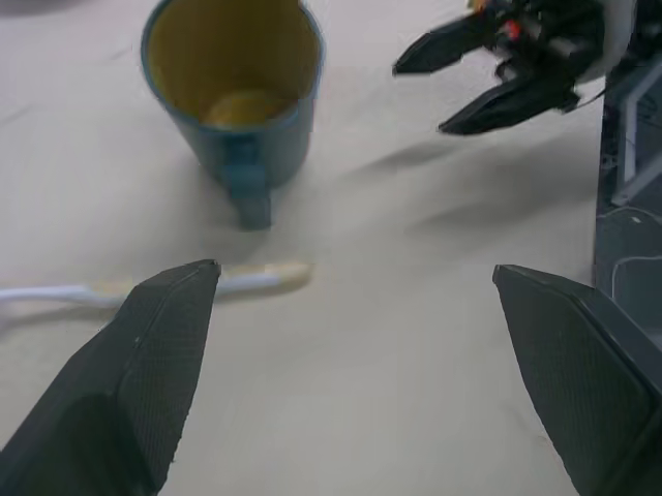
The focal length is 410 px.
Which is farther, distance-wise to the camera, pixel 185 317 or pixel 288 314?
pixel 288 314

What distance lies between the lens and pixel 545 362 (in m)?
0.081

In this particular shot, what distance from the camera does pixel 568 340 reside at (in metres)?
0.074

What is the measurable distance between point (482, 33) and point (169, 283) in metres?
0.237

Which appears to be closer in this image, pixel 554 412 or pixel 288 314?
pixel 554 412

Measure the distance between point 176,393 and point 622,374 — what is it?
0.073m

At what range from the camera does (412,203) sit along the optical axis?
0.290 meters

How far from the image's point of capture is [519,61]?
231 mm

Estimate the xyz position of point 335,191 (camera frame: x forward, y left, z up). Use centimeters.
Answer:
(29.0, -0.3, 4.1)

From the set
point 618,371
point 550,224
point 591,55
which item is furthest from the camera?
point 550,224

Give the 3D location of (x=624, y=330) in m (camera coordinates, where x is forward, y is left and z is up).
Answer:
(0.066, -0.048, -0.013)

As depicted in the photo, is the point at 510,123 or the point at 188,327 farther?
the point at 510,123

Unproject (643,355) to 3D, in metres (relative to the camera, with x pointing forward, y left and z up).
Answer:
(0.061, -0.047, -0.016)

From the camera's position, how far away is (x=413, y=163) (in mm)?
308

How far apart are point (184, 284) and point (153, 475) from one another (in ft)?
0.110

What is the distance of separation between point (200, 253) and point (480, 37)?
213 millimetres

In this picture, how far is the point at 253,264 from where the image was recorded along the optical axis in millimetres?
254

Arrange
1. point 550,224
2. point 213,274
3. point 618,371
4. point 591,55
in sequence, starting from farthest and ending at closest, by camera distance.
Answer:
1. point 550,224
2. point 591,55
3. point 213,274
4. point 618,371

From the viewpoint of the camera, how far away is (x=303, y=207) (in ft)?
0.924

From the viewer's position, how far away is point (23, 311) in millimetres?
230

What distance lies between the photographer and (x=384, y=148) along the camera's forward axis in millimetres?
314

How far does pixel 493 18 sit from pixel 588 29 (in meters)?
0.050

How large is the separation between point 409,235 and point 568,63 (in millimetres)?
131
